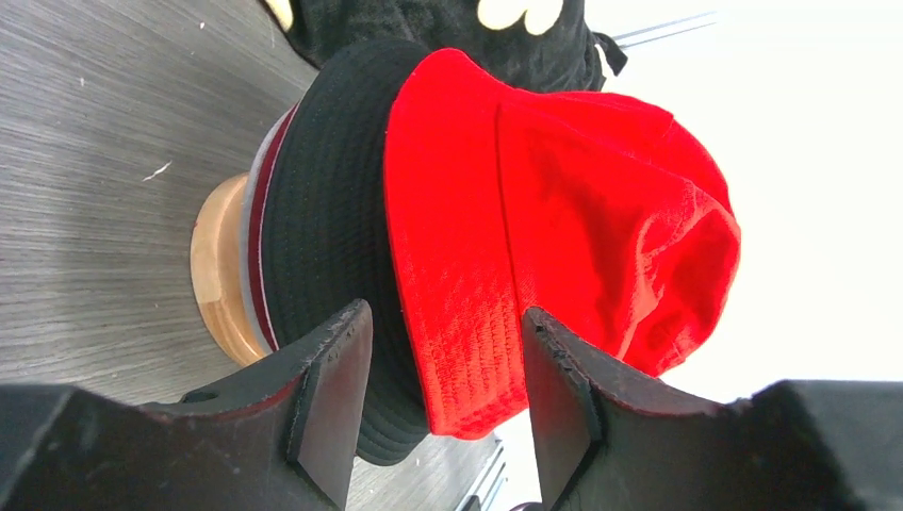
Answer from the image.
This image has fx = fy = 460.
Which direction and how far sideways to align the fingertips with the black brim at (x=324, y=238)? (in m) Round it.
0.05m left.
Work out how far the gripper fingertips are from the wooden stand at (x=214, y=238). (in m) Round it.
~0.20m.
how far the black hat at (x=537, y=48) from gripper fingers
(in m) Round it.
~0.42m.
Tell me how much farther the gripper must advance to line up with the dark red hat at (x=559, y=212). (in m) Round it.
~0.06m.
